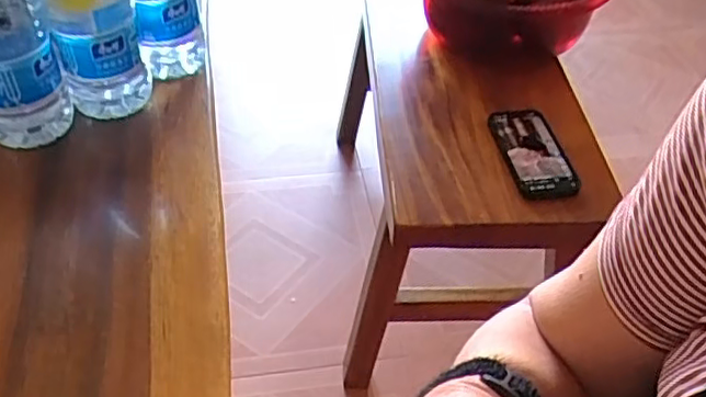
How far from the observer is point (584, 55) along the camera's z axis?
201.1 centimetres

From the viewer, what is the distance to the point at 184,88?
580mm

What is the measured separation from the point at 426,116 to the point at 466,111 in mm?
65

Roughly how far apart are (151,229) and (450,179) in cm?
52.6

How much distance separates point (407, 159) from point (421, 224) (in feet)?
0.368

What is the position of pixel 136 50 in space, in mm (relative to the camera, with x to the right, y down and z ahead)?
(-163, -111, 522)

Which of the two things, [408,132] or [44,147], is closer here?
[44,147]

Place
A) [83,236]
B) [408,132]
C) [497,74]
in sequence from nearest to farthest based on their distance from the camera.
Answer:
[83,236] → [408,132] → [497,74]

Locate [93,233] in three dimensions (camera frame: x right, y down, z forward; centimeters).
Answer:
(-17.0, 2.3, 45.6)

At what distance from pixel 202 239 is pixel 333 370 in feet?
2.689

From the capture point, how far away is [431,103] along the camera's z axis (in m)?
1.052

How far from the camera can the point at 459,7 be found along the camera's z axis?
1081 millimetres

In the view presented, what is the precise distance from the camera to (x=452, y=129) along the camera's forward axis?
1000 millimetres

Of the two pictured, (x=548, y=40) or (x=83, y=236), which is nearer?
(x=83, y=236)

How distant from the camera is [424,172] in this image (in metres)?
0.901

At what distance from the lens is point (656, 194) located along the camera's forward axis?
0.998ft

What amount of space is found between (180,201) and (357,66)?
3.731 ft

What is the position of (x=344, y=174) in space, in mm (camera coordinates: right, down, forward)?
(-19, -55, 1626)

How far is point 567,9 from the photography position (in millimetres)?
1035

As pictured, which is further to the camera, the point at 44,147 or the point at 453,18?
the point at 453,18

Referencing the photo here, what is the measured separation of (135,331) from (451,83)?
2.574 feet

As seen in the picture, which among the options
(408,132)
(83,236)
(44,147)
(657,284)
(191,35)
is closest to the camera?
(657,284)

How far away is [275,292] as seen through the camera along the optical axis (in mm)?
1345
